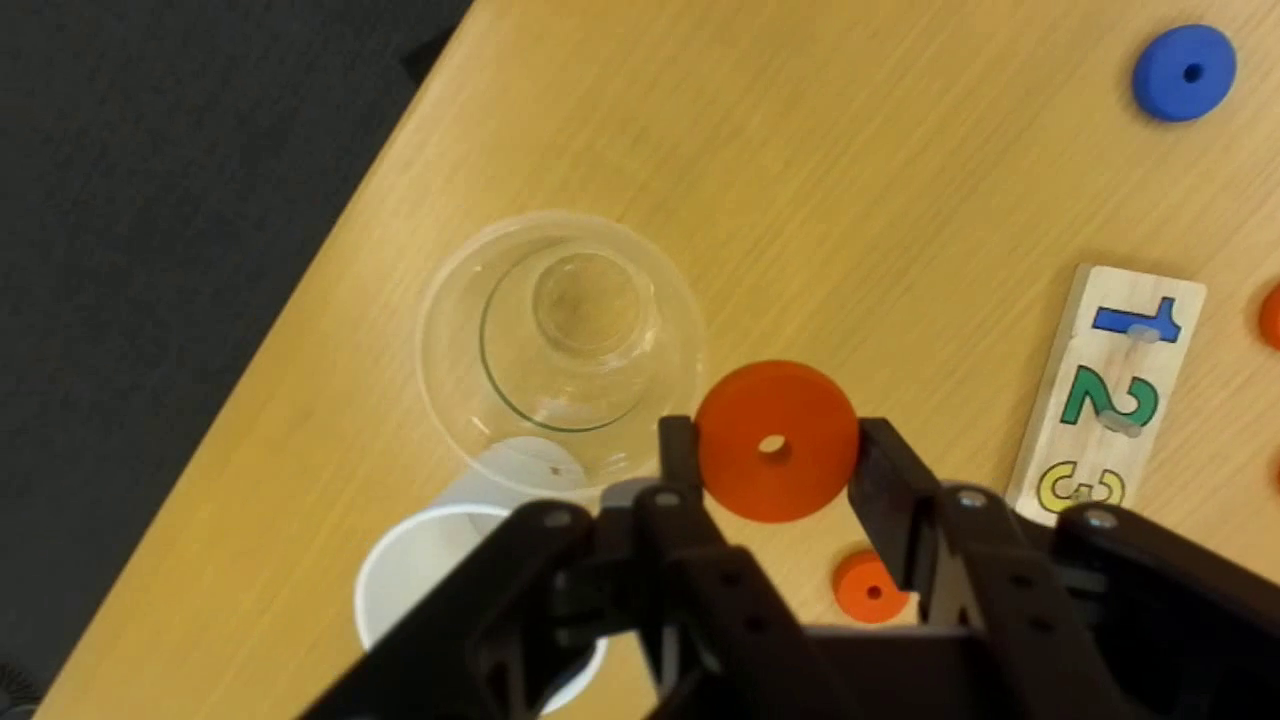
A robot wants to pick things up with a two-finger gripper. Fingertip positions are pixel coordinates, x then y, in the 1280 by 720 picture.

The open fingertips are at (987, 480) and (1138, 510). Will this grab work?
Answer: No

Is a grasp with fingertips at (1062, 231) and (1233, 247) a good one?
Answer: No

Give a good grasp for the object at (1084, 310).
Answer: [[1017, 383], [1176, 409]]

